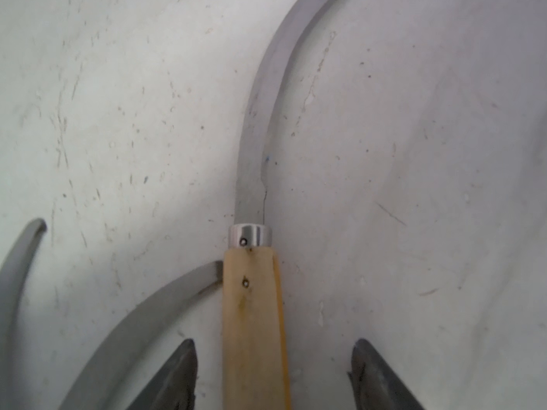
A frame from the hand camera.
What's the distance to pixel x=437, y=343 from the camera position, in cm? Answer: 9.4 cm or so.
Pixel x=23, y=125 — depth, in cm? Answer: Estimated at 14.5 cm.
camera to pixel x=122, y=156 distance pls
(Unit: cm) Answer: Pixel x=122, y=156 sits about 13.1 cm away.
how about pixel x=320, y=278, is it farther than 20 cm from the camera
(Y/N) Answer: N
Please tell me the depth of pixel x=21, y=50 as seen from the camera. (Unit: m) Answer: Close to 0.157 m.
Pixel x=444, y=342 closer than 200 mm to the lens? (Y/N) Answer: Y
